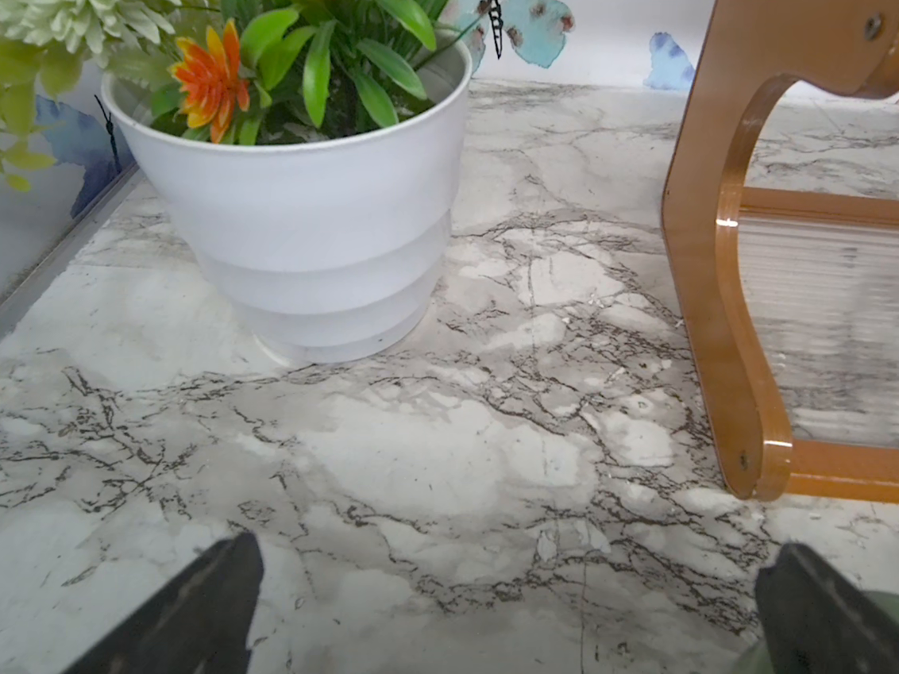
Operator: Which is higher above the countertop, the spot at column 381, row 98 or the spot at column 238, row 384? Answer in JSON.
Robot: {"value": "spot at column 381, row 98"}
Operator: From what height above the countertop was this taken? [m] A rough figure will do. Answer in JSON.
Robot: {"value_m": 0.20}
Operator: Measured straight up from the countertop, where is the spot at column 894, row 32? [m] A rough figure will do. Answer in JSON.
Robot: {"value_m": 0.16}
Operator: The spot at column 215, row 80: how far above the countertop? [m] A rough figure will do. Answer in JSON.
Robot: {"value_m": 0.13}
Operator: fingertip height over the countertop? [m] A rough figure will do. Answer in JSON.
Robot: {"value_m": 0.10}
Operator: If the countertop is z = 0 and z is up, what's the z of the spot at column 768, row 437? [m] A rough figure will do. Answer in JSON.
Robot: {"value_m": 0.04}
